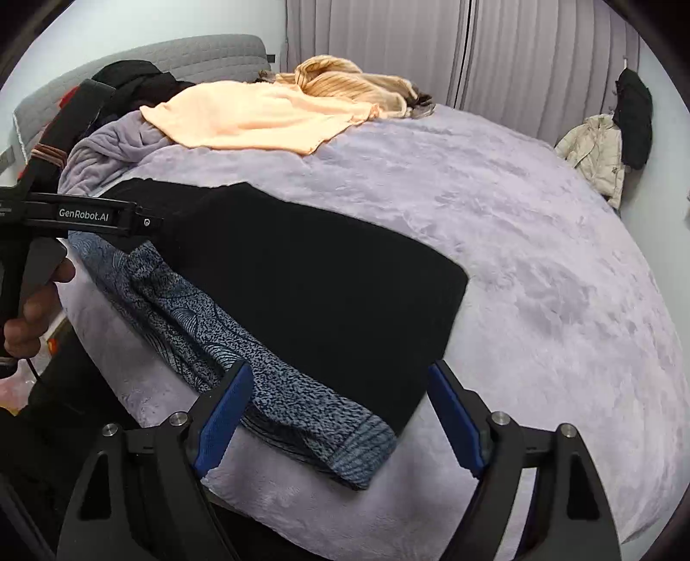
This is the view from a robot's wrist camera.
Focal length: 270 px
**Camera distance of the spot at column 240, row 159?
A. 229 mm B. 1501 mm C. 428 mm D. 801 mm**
C. 428 mm

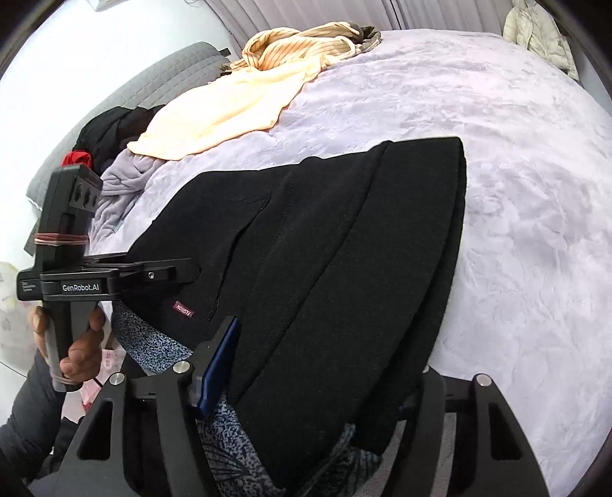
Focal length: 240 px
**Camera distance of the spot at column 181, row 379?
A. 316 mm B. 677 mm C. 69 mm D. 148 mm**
C. 69 mm

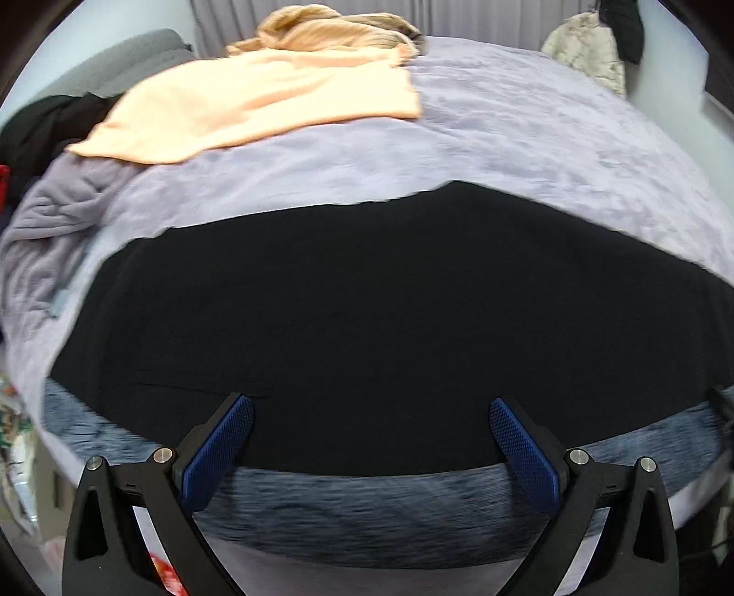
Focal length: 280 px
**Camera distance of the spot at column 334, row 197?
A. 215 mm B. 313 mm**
A. 215 mm

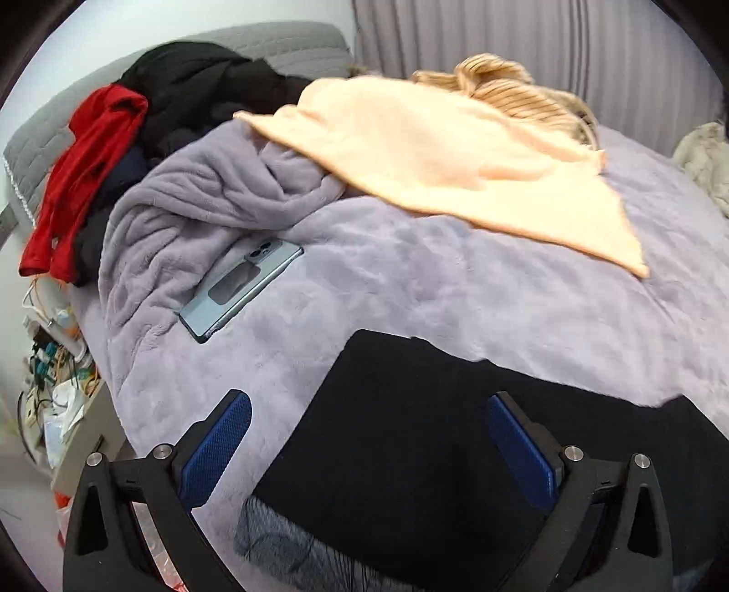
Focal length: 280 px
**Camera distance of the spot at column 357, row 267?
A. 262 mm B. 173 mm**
A. 262 mm

